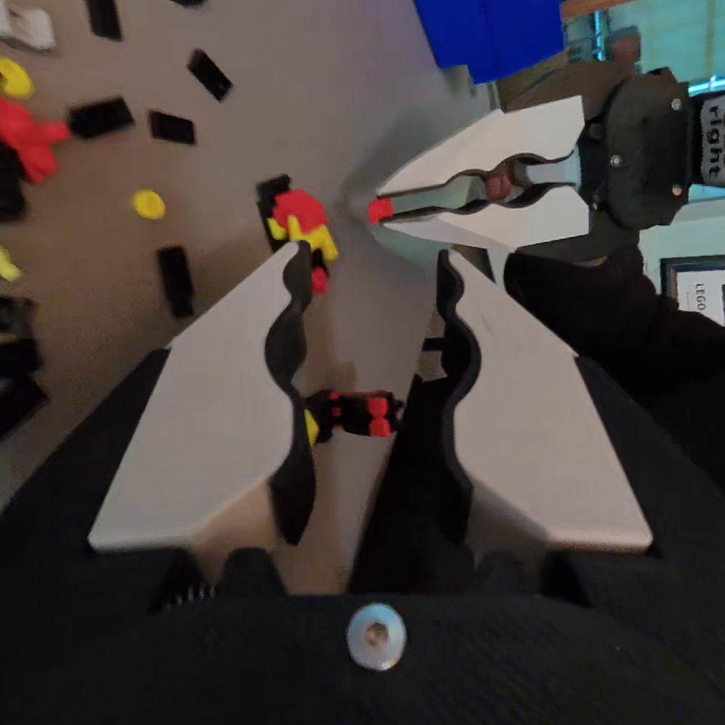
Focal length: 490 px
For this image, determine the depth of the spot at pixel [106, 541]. approximately 6.8 cm
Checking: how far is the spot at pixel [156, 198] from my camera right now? approximately 14.5 cm
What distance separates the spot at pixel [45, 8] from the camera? approximately 11.7 cm
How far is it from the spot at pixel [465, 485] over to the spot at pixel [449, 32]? approximately 40.0 cm
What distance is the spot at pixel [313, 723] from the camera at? approximately 4.9 cm
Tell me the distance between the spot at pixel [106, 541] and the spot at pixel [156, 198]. approximately 10.9 cm
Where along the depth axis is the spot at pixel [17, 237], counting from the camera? approximately 11.6 cm
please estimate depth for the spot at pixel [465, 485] approximately 7.3 cm
